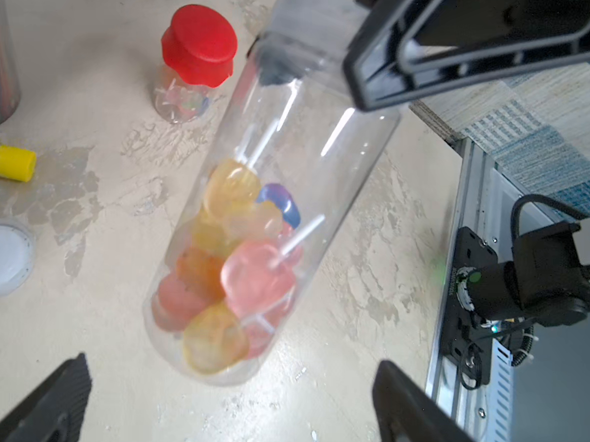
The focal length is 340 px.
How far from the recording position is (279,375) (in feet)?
1.076

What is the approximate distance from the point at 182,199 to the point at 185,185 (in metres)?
0.015

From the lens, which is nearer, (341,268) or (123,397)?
(123,397)

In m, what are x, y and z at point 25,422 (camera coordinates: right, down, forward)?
(-0.057, 0.040, 0.065)

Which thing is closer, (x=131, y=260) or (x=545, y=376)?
(x=131, y=260)

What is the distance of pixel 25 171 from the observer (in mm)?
235

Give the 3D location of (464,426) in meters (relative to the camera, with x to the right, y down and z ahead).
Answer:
(0.177, 0.207, 0.429)

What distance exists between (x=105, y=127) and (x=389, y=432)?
326 mm

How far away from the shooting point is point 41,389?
7.4 cm

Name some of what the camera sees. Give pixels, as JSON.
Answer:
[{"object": "jar", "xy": [287, 147]}]

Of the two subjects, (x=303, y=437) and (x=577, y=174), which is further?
(x=577, y=174)

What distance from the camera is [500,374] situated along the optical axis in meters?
0.491

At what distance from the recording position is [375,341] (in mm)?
403

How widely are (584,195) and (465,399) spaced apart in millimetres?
452

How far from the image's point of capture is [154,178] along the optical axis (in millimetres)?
316

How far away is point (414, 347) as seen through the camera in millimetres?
432

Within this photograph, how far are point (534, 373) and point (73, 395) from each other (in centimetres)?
59.1

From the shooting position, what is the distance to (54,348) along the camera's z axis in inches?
9.11
